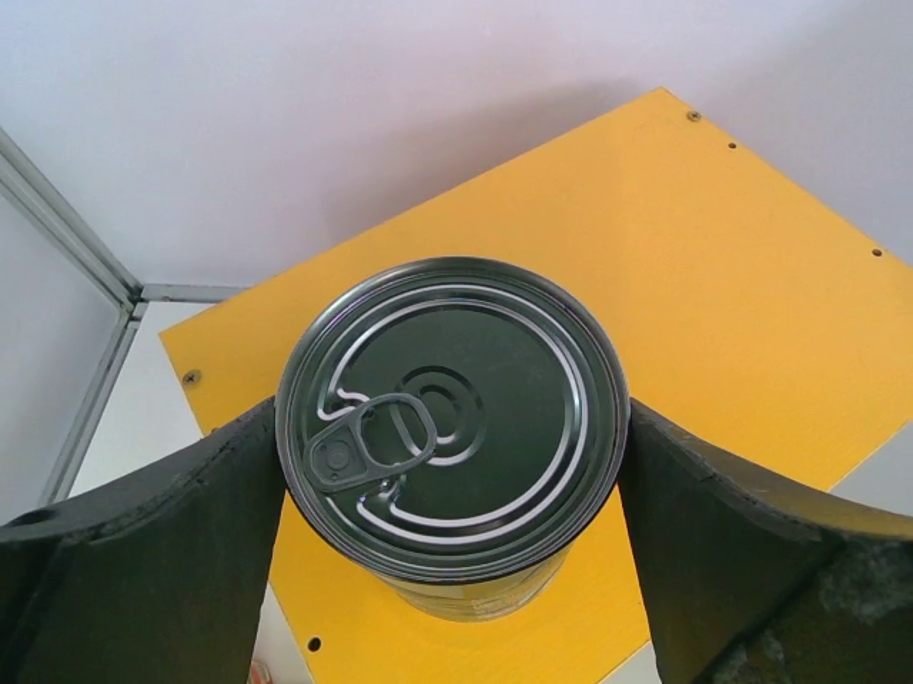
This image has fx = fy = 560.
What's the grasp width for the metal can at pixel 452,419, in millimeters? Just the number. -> 82
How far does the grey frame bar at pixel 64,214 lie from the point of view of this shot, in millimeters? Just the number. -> 624
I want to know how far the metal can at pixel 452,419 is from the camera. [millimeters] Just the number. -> 137
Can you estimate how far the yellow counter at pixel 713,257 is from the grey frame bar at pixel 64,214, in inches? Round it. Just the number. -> 27
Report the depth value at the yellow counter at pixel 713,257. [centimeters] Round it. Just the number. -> 29
